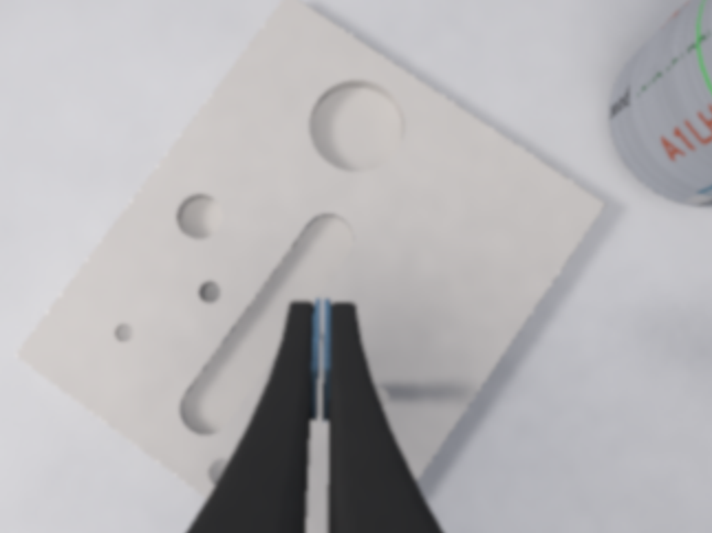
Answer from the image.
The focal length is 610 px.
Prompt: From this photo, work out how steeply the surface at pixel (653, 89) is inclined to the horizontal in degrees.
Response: 90°

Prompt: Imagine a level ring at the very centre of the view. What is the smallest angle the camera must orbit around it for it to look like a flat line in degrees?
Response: 82°

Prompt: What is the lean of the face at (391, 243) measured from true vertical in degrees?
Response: 90°

